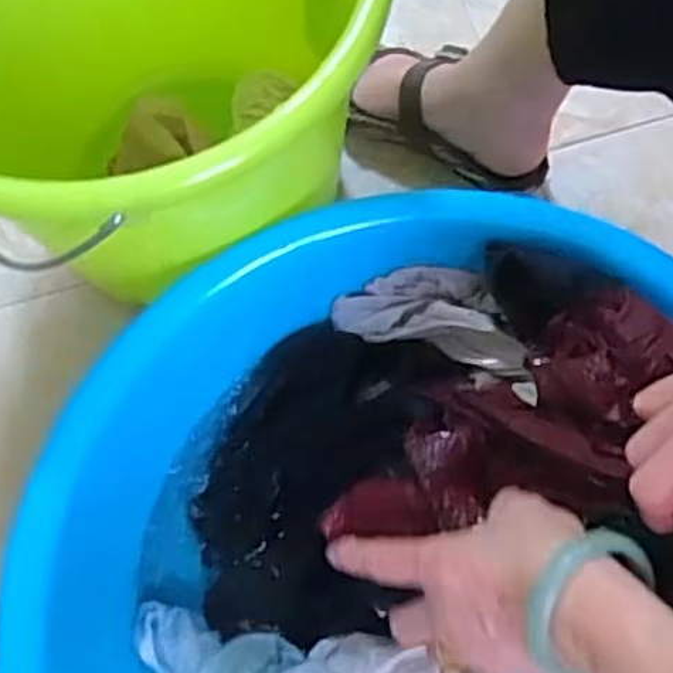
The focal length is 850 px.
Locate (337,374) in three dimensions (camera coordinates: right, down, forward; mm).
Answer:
(1, 26, 606)

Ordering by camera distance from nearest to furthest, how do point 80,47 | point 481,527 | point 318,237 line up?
point 481,527 → point 318,237 → point 80,47

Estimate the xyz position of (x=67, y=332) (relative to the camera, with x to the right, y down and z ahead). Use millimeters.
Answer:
(-215, -5, 689)

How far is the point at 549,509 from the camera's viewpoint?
413 millimetres

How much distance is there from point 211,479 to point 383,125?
12.81 inches

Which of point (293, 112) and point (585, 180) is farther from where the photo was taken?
point (585, 180)

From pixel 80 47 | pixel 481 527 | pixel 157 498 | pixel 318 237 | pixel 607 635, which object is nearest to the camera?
pixel 607 635

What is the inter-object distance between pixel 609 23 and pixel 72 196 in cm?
33.4

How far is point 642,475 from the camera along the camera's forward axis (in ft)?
1.251

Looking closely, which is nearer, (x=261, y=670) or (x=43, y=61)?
(x=261, y=670)

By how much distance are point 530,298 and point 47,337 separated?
1.257ft

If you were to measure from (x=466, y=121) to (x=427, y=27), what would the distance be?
0.163 metres

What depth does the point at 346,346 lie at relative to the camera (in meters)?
0.608

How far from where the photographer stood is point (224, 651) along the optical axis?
0.590 metres

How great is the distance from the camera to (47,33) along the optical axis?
2.126 feet

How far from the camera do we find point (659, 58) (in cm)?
52.0

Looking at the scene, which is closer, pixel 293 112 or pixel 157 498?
pixel 293 112

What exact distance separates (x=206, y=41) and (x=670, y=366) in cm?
49.1

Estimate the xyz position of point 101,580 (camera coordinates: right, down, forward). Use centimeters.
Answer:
(-15.7, 16.1, 58.9)

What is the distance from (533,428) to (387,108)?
351 millimetres

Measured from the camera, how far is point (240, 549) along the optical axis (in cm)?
60.0

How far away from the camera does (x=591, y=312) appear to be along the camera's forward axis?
1.621ft

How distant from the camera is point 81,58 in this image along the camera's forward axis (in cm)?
68.6
